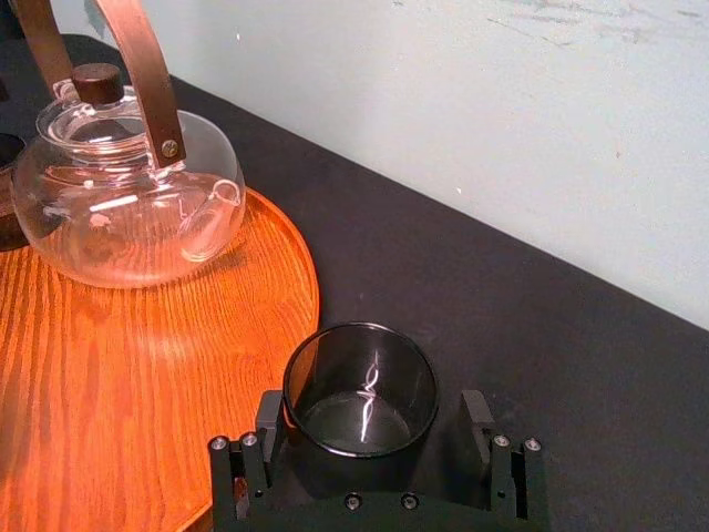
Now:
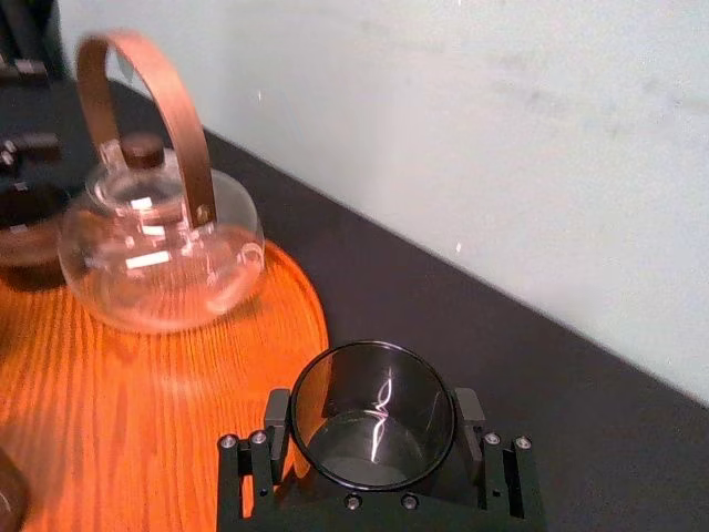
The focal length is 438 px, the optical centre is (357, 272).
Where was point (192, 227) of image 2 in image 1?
[158, 166]
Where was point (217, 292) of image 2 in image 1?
[193, 237]
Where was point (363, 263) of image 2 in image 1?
[356, 211]
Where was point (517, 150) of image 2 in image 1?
[522, 74]
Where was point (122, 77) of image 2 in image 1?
[91, 27]
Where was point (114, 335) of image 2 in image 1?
[84, 292]
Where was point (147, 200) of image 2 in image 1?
[108, 138]
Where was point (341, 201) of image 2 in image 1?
[331, 148]
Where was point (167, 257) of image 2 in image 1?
[134, 200]
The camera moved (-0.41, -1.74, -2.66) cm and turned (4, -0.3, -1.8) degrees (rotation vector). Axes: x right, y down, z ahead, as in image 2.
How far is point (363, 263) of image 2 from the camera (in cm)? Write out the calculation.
Same point in image 1: (356, 211)
Lens distortion: small
Corrected for the turn = (356, 211) rotated by (-4, 0.3, 1.8) degrees = (360, 242)
Parallax in y = 242 - 263 = -21 px
Pixels from centre = 242 - 272 = -30 px
Depth = (focal length · move down - pixels from centre · move ahead) / parallax = (438 · (-1.74) - (-30) · (-2.66)) / (-21) = (-762.12 - 79.8) / (-21) = -841.92 / (-21) = 40.1 cm
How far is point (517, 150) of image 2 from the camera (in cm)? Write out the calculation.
Same point in image 1: (522, 74)
Lens distortion: small
Corrected for the turn = (522, 74) rotated by (-4, 0.3, 1.8) degrees = (525, 115)
Parallax in y = 115 - 150 = -35 px
Pixels from centre = 115 - 272 = -157 px
Depth = (focal length · move down - pixels from centre · move ahead) / parallax = (438 · (-1.74) - (-157) · (-2.66)) / (-35) = (-762.12 - 417.62) / (-35) = -1179.74 / (-35) = 33.7 cm
